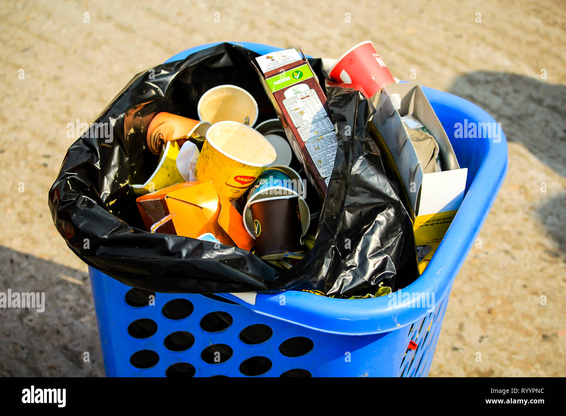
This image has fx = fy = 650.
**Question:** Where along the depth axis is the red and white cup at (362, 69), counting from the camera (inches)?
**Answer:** Close to 32 in.

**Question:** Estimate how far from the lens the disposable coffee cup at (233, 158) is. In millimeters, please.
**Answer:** I'd say 706 mm.

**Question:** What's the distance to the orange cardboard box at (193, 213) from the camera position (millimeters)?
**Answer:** Estimated at 674 mm.

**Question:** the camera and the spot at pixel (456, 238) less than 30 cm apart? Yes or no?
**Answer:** no

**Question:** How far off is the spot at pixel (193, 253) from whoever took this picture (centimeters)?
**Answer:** Its depth is about 61 cm.

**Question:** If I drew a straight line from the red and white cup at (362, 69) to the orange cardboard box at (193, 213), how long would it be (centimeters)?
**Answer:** Best guess: 30 cm.

